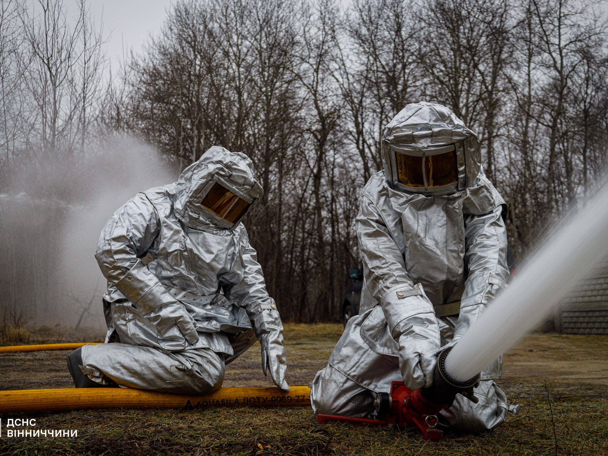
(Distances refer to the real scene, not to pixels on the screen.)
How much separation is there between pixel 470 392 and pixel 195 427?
1378 millimetres

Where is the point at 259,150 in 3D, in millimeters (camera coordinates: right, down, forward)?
(-1202, -2096, 14010)

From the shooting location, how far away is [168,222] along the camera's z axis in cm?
363

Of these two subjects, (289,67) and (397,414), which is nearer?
(397,414)

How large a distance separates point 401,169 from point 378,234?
15.0 inches

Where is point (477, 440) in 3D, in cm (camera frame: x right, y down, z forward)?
(84, 103, 254)

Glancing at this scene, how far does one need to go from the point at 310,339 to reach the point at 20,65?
868 cm

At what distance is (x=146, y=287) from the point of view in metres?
3.33

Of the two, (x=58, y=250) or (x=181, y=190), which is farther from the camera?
(x=58, y=250)

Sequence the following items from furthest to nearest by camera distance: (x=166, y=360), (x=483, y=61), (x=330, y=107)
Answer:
(x=330, y=107)
(x=483, y=61)
(x=166, y=360)

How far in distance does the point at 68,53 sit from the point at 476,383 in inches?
495

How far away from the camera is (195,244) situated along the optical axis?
12.1 ft

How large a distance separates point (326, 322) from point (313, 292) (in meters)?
4.39

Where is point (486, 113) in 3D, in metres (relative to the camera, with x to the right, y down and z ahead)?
(4.65, -2.91, 13.34)

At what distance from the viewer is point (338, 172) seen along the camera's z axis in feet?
61.9

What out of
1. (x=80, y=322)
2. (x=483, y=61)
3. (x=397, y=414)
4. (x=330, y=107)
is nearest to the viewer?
(x=397, y=414)

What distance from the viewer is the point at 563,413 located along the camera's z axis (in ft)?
10.7

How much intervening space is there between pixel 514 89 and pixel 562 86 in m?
1.07

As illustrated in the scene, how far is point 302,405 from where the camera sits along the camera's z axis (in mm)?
3569

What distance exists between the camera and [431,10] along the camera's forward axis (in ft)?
43.3

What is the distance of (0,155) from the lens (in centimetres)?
1133

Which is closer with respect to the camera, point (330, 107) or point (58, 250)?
point (58, 250)

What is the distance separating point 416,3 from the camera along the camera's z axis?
13.9 metres
